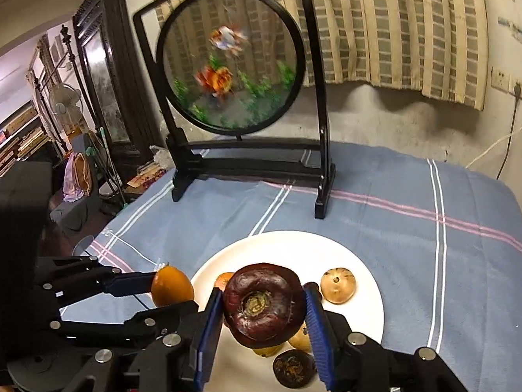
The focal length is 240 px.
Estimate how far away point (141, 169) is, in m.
1.31
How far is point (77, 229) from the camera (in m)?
1.54
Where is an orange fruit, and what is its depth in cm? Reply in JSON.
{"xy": [171, 287], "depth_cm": 17.0}
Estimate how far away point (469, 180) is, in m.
0.38
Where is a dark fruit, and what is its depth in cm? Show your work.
Pixel: (265, 295)
Opposite edges: (260, 263), (269, 347)
Size in the image = sqrt((269 - 260)^2 + (347 - 263)^2) = 84 px
Actual size ≈ 3.9 cm
Depth = focal length * actual size / size in the image = 240 * 3.9 / 84 = 11.1 cm
